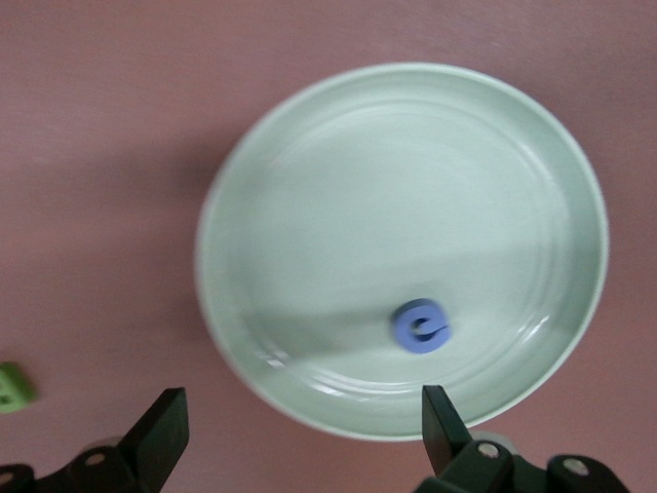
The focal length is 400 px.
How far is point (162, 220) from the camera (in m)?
0.213
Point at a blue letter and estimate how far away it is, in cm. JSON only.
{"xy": [420, 326], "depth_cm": 22.1}
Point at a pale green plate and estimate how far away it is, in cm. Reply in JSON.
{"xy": [308, 134], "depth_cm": 19.1}
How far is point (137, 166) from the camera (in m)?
0.204
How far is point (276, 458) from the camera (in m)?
0.266
